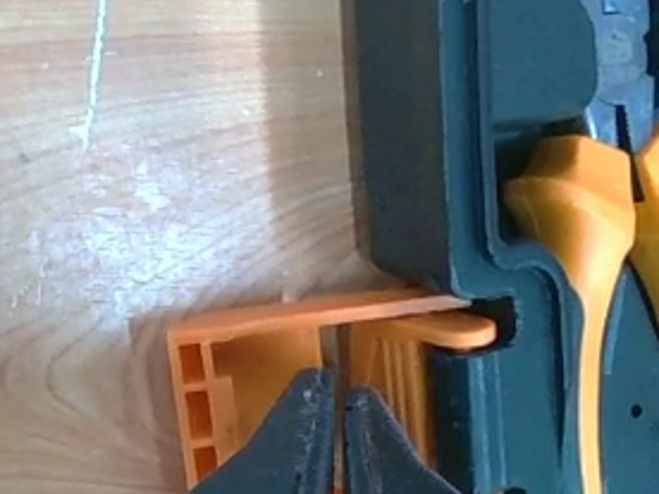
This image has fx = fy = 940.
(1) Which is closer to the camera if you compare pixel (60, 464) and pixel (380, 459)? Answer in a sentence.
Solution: Of pixel (60, 464) and pixel (380, 459), nearest the camera position is pixel (380, 459).
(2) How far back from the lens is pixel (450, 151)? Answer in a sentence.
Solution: The estimated depth of pixel (450, 151) from the camera is 13.3 centimetres.
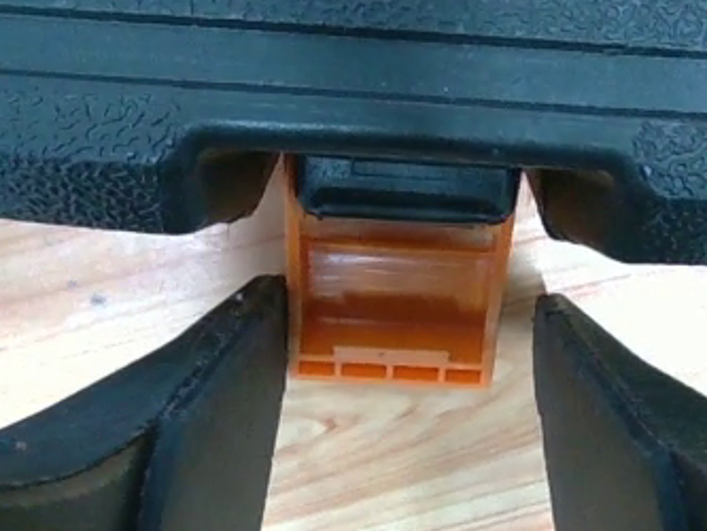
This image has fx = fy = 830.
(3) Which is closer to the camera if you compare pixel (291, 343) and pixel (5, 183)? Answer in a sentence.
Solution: Of pixel (291, 343) and pixel (5, 183), nearest the camera position is pixel (5, 183).
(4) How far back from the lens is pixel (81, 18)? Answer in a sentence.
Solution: The estimated depth of pixel (81, 18) from the camera is 7.6 centimetres.
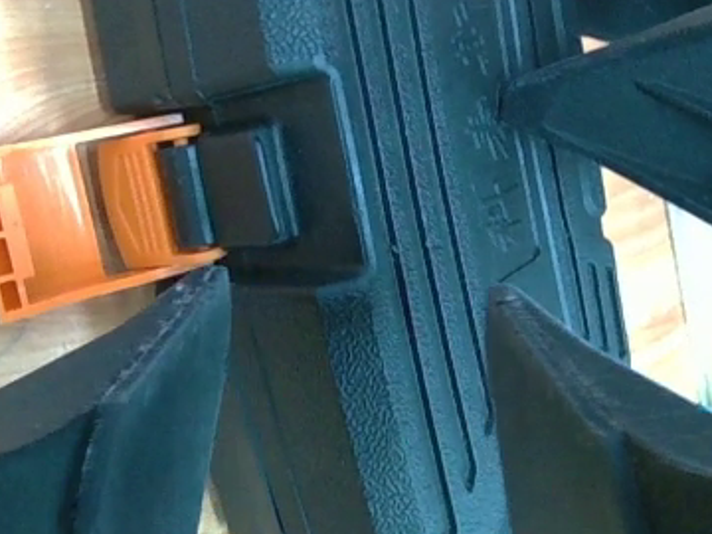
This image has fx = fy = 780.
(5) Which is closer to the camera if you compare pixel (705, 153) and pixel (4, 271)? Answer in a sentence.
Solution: Of pixel (705, 153) and pixel (4, 271), nearest the camera position is pixel (4, 271).
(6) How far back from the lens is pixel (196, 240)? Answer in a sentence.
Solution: The estimated depth of pixel (196, 240) from the camera is 16.3 centimetres.
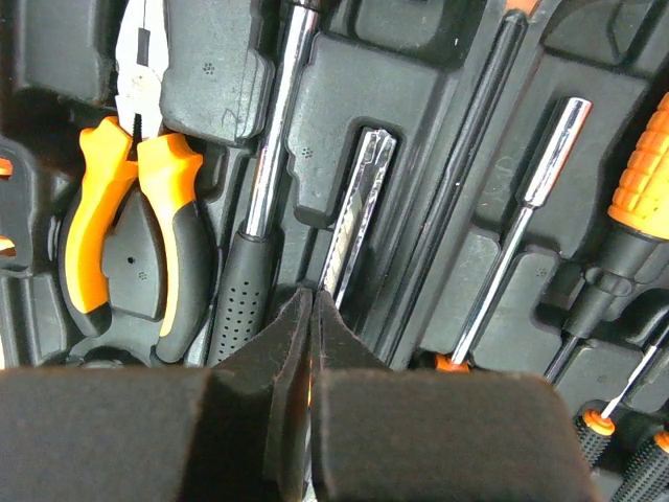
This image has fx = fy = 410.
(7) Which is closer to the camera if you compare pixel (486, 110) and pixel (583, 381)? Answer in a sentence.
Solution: Of pixel (486, 110) and pixel (583, 381), nearest the camera position is pixel (486, 110).
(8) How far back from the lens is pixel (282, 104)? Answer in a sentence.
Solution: The estimated depth of pixel (282, 104) from the camera is 12.8 centimetres.
